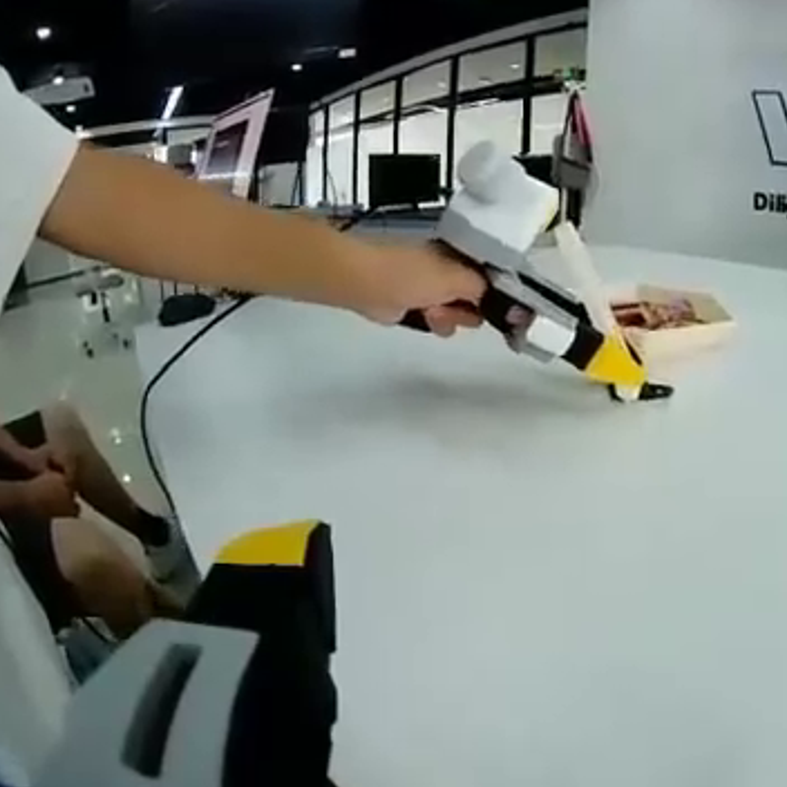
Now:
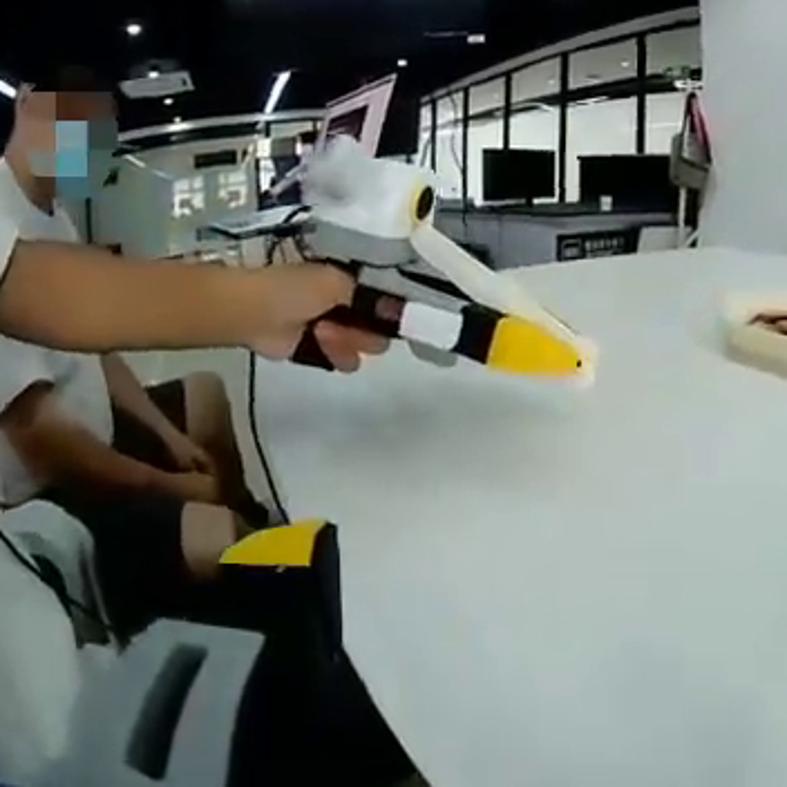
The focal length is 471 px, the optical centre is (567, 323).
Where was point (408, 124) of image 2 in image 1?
[299, 130]
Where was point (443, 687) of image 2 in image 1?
hidden
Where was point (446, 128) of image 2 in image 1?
[337, 133]
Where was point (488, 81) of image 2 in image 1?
[379, 85]
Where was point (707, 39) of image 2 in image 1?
[593, 41]
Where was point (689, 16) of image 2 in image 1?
[578, 19]
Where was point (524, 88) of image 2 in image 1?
[414, 91]
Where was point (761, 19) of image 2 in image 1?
[648, 21]
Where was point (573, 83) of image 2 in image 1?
[462, 86]
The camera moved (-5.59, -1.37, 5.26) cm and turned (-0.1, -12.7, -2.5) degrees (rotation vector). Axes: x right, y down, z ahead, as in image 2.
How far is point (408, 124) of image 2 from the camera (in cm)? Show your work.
Same point in image 1: (299, 130)
Lens distortion: too large to triangulate
Depth ~ 247.6 cm
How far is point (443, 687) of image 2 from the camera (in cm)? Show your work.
Same point in image 1: hidden, so can't triangulate
Depth ~ 11.7 cm
